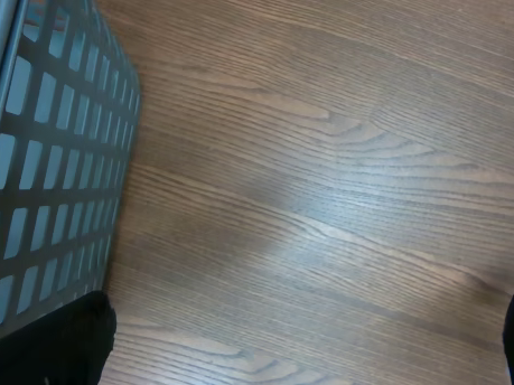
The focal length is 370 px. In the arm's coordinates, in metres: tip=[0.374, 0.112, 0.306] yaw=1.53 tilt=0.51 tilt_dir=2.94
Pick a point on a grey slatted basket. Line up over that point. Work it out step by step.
Grey slatted basket: at (37, 88)
Spot straight below the gripper: (265, 227)
Error right in the image ≈ -0.114 m
Error up in the image ≈ 0.081 m
Image right, in the arm's axes = (cos(yaw), sin(yaw)) = (cos(1.53), sin(1.53)) = (0.041, 0.999)
Image up, in the arm's axes = (-sin(yaw), cos(yaw)) = (-0.999, 0.041)
Move = error right * image right + error up * image up = -0.114 * (0.041, 0.999) + 0.081 * (-0.999, 0.041) = (-0.086, -0.111) m
Goal = tip + move = (0.374, 0.112) + (-0.086, -0.111) = (0.288, 0.001) m
Distance to move = sqrt((-0.086)^2 + (-0.111)^2) = 0.140 m
Lined up before moving (within 0.02 m)? 0.140 >= 0.02, so no
